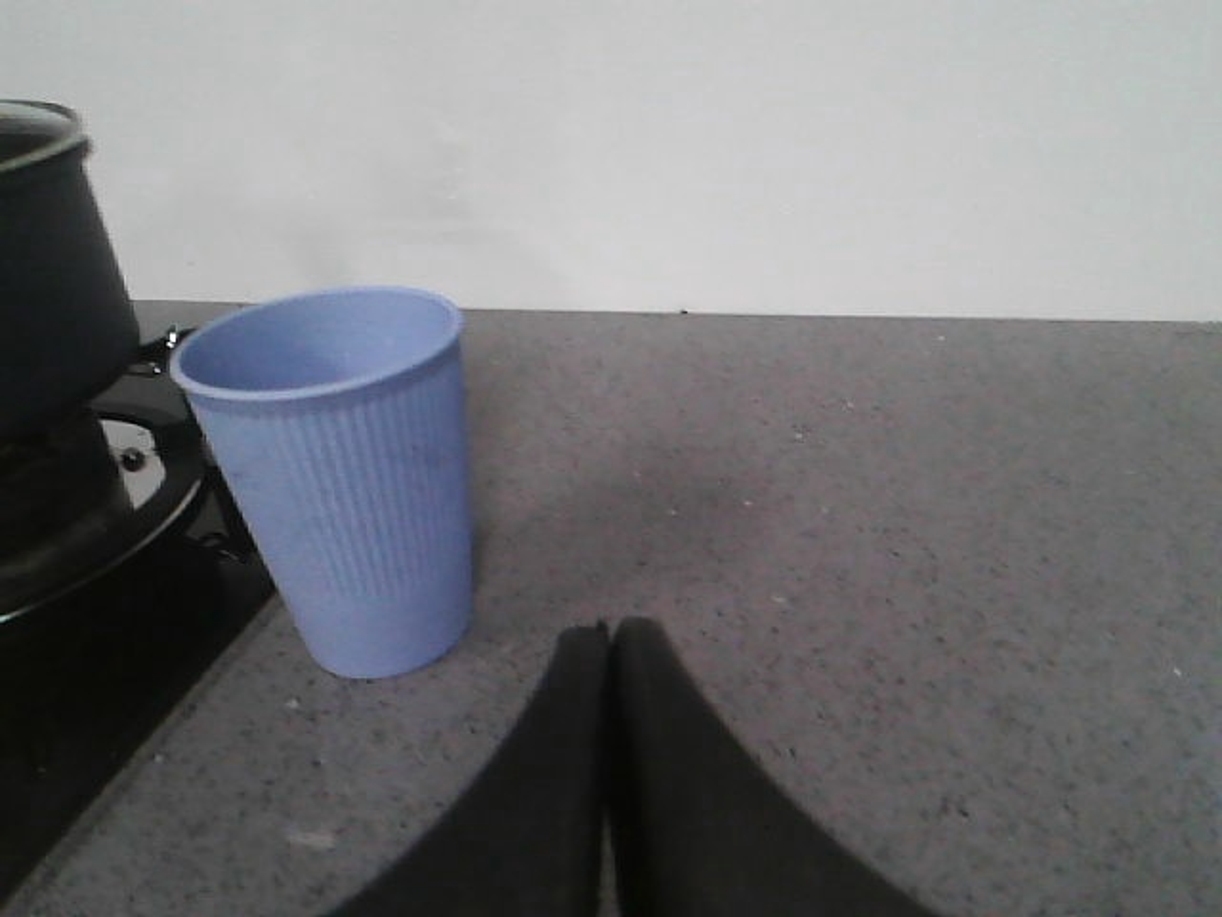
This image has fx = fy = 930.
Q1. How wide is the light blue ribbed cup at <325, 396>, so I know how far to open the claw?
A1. 6.7 centimetres

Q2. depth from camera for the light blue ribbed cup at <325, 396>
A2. 23.9 centimetres

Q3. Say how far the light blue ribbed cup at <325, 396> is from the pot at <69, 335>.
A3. 15.9 centimetres

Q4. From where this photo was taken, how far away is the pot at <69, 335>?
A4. 33.8 centimetres

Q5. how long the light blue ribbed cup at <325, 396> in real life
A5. 12.4 centimetres

